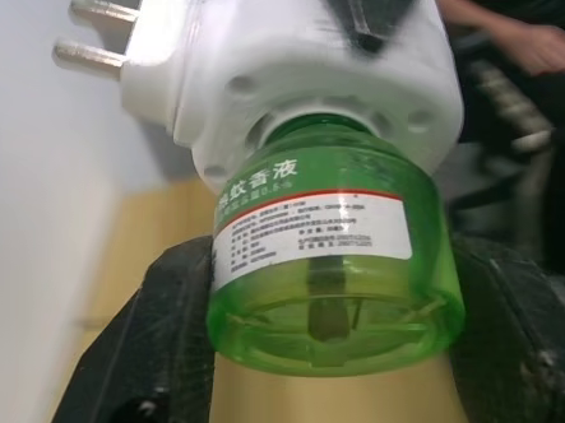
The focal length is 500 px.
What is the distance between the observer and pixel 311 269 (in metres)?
0.07

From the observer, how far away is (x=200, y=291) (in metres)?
0.08

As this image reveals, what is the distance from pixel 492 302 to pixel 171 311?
0.148 feet

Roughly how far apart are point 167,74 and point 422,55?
48 millimetres

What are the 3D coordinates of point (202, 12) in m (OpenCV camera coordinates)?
(-0.016, -0.039, 0.098)

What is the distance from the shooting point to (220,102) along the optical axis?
0.09 metres

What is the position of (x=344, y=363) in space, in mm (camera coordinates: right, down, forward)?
(11, 27, 89)

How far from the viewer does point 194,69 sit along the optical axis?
0.309ft

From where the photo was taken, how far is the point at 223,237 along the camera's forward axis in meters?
0.08

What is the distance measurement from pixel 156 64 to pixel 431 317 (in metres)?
0.07

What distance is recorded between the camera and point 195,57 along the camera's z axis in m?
0.09

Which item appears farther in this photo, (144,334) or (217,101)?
(217,101)

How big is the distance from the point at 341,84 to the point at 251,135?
0.073ft

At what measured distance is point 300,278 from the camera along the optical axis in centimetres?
6.9

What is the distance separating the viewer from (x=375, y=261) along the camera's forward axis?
6.9 cm

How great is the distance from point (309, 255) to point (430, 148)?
0.05m

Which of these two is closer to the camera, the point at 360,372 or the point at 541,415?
the point at 541,415

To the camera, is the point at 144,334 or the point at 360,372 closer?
the point at 144,334

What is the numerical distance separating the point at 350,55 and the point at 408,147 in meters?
0.03

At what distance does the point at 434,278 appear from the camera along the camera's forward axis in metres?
0.07

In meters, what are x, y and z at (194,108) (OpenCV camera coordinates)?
(-0.017, -0.020, 0.097)
